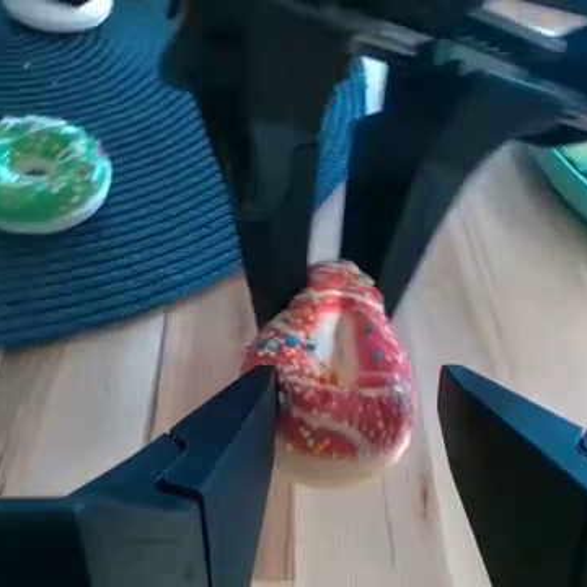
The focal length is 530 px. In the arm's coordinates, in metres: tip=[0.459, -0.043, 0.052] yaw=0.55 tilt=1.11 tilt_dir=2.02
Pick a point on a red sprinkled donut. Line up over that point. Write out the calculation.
Red sprinkled donut: pixel (330, 344)
Where the gripper would land: (310, 499)
Offset right in the image ~ -0.008 m, ignoring height (the point only appears right of the landing spot because of the viewpoint)
Offset up in the image ~ 0.008 m
Image right, in the arm's axes = (cos(yaw), sin(yaw)) = (cos(0.55), sin(0.55)) = (0.853, 0.523)
Image up, in the arm's axes = (-sin(yaw), cos(yaw)) = (-0.523, 0.853)
Move = offset right * image right + offset up * image up = -0.008 * (0.853, 0.523) + 0.008 * (-0.523, 0.853) = (-0.011, 0.003) m
Goal = tip + move = (0.459, -0.043) + (-0.011, 0.003) = (0.448, -0.040) m
Length of the move = sqrt((-0.011)**2 + 0.003**2) = 0.011 m
Lined up before the move (within 0.02 m)? 0.011 < 0.02, so yes
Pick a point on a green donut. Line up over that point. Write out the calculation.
Green donut: pixel (30, 163)
Where the gripper would land: (310, 499)
Offset right in the image ~ -0.105 m
Offset up in the image ~ 0.095 m
Image right, in the arm's axes = (cos(yaw), sin(yaw)) = (cos(0.55), sin(0.55)) = (0.853, 0.523)
Image up, in the arm's axes = (-sin(yaw), cos(yaw)) = (-0.523, 0.853)
Move = offset right * image right + offset up * image up = -0.105 * (0.853, 0.523) + 0.095 * (-0.523, 0.853) = (-0.139, 0.026) m
Goal = tip + move = (0.459, -0.043) + (-0.139, 0.026) = (0.320, -0.017) m
Length of the move = sqrt((-0.139)**2 + 0.026**2) = 0.141 m
Lined up before the move (within 0.02 m)? 0.141 >= 0.02, so no
